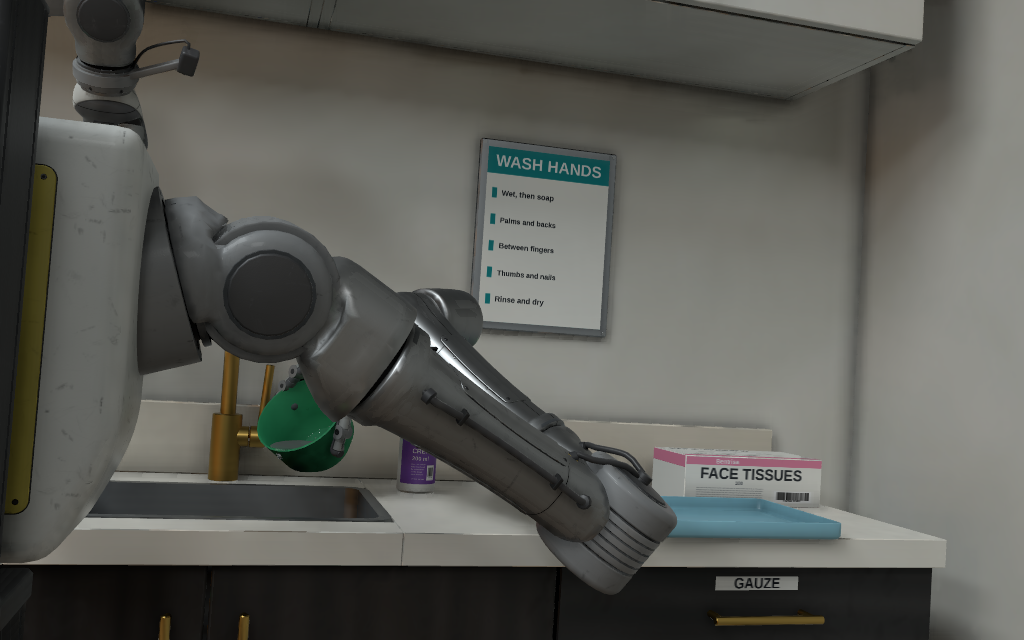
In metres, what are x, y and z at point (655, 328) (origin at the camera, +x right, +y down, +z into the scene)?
(0.233, 0.014, 1.555)

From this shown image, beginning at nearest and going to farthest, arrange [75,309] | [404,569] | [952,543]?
[75,309], [404,569], [952,543]

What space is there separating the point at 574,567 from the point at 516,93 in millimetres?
871

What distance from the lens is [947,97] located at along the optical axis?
1.48 meters

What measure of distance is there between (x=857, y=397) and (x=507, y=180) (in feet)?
2.34

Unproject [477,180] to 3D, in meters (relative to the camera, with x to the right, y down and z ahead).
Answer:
(-0.053, -0.216, 1.479)

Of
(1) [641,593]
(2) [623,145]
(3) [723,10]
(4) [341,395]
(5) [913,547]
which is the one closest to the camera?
(4) [341,395]

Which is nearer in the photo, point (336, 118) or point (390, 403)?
point (390, 403)

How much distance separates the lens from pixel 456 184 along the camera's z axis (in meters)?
1.47

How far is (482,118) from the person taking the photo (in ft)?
4.87

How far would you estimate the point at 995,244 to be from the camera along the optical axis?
1365 millimetres

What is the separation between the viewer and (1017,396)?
1306mm

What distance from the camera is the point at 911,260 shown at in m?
1.53

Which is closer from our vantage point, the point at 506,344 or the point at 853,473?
the point at 506,344

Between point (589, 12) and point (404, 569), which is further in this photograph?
point (589, 12)

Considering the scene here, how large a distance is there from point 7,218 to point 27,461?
16.0cm

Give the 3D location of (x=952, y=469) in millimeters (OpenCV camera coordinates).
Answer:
(652, 221, 1414)

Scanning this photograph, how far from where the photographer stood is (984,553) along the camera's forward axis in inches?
52.85

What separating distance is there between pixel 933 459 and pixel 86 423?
125.9cm

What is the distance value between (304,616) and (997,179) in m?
1.11

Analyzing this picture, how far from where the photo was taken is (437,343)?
1015mm

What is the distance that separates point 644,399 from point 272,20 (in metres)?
0.81

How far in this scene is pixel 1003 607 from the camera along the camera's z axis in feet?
4.27
